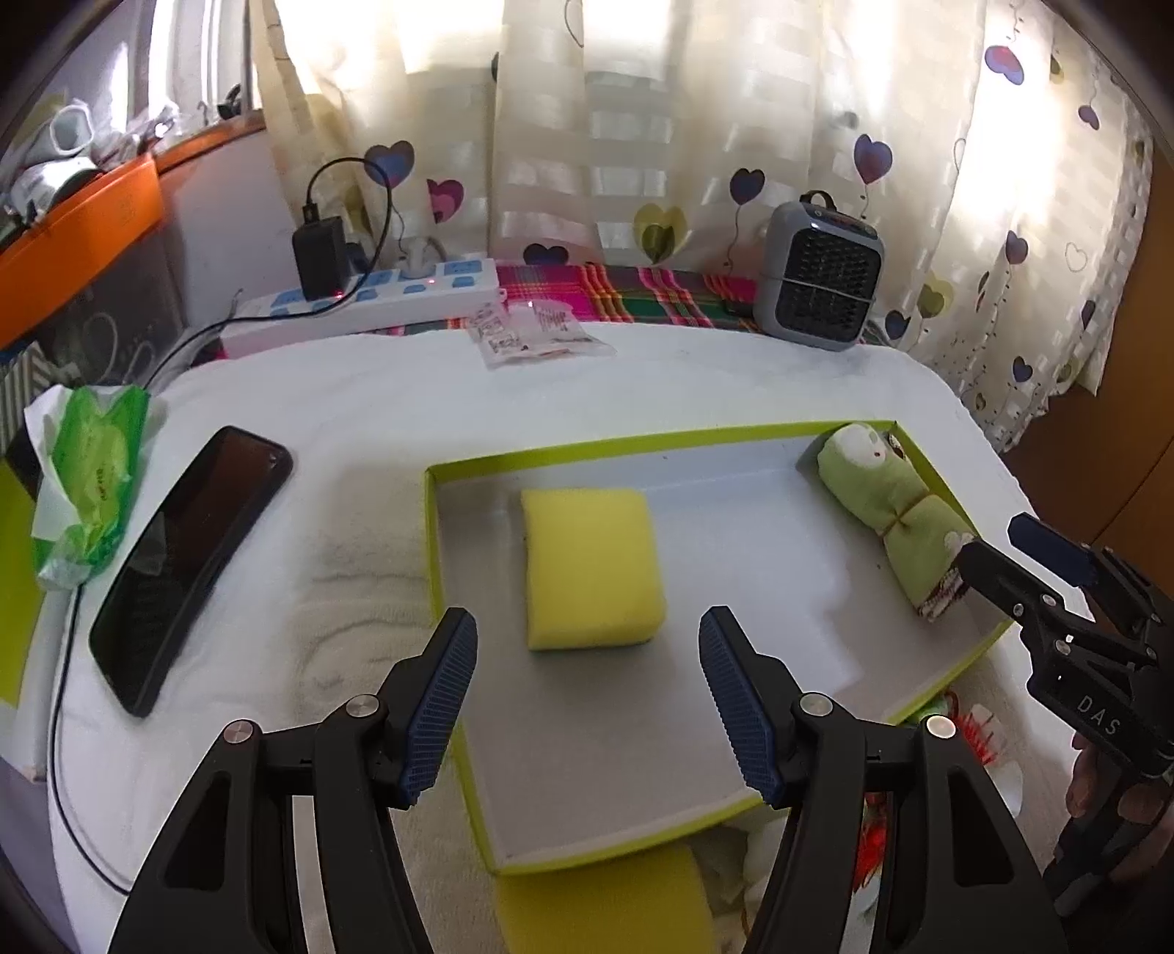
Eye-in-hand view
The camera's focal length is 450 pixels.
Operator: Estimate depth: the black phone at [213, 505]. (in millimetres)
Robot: 171 mm
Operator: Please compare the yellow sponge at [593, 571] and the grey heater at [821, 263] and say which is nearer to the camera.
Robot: The yellow sponge
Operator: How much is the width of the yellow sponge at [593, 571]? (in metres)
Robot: 0.05 m
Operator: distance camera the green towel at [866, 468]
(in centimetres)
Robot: 20 cm
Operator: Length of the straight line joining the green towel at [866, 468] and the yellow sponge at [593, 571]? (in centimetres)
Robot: 15 cm
